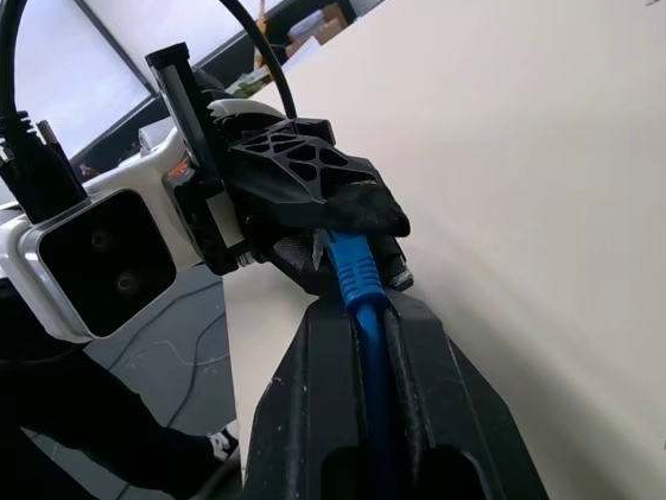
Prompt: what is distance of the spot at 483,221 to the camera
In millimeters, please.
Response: 257 millimeters.

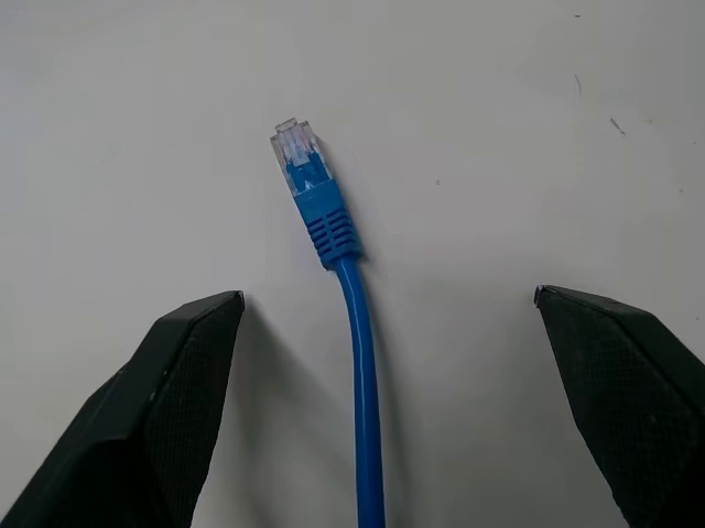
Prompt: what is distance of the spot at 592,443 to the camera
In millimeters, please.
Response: 78 millimeters.

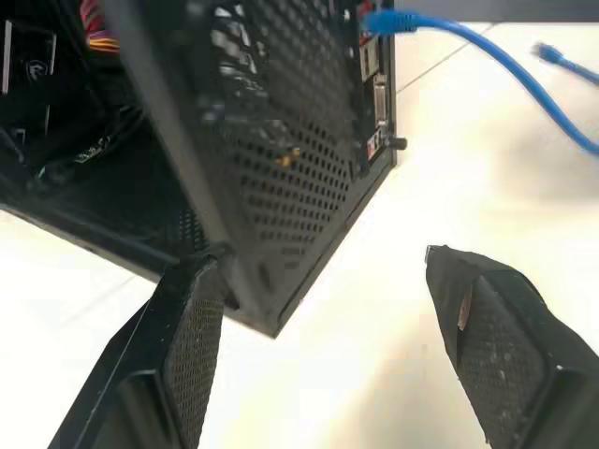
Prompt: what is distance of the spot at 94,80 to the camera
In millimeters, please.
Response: 394 millimeters.

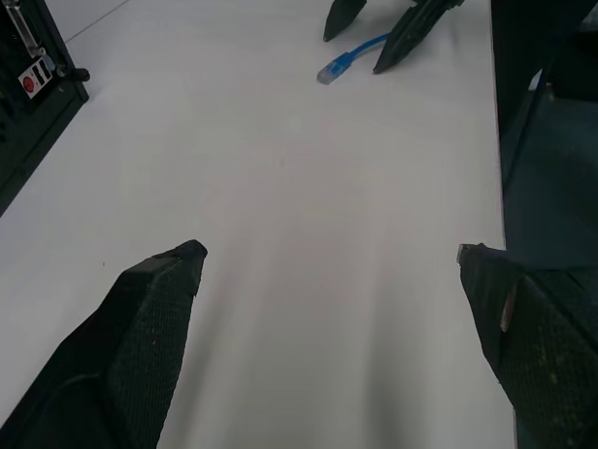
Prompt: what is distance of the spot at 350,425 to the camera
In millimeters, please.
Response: 145 millimeters.

